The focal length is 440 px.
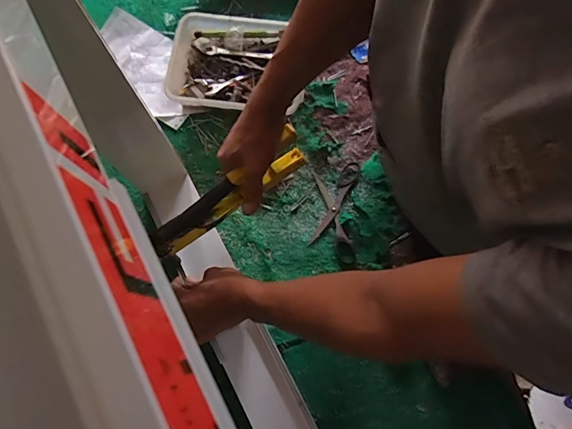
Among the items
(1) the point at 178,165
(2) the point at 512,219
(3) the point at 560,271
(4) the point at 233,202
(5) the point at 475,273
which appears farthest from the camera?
(1) the point at 178,165

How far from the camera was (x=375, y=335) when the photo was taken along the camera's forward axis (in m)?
0.354

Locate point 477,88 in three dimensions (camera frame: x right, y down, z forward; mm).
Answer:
(107, -70, 244)

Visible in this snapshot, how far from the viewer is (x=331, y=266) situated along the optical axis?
0.674 meters

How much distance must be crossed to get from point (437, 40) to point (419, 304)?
183mm

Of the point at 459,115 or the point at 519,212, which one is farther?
the point at 459,115

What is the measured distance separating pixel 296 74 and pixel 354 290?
0.826 ft

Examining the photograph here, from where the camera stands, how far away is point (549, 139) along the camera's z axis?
0.208m

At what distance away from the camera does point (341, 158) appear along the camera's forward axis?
28.46 inches

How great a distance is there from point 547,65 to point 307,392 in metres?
0.534

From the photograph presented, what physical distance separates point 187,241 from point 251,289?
124 millimetres

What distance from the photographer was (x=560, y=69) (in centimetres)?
19.6

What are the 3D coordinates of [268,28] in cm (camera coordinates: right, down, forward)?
(-3.0, -31.7, 74.5)

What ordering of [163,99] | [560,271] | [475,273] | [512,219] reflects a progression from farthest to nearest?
[163,99] > [475,273] > [512,219] > [560,271]

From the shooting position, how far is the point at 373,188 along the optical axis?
704mm

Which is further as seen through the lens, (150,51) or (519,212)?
(150,51)

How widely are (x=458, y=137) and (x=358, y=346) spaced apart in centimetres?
19.4

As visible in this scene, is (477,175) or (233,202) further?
(233,202)

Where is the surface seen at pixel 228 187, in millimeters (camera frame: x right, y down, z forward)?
(-76, -35, 571)

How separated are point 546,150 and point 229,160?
391mm

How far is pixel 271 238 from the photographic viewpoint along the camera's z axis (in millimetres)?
691

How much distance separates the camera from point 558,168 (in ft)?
0.683

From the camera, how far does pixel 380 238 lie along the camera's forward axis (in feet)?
2.245
